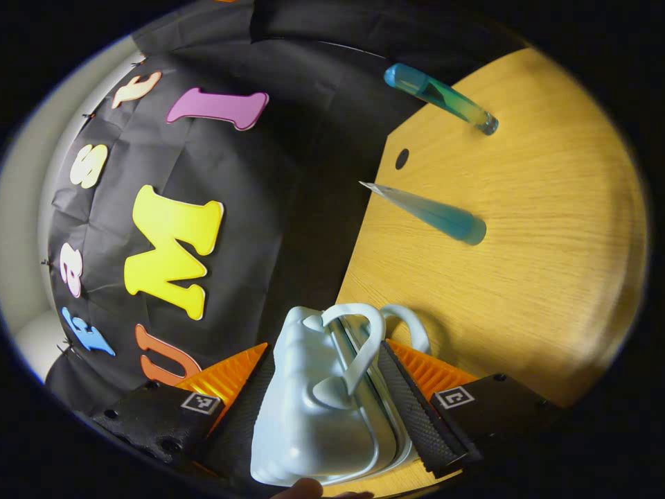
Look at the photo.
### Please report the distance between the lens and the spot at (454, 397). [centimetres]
5.7

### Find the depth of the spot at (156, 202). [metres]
0.426

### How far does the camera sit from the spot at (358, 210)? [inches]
20.4

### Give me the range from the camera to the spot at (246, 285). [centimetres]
47.7

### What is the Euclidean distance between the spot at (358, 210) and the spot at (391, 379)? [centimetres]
45.8

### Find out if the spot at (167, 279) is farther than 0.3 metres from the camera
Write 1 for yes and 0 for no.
1

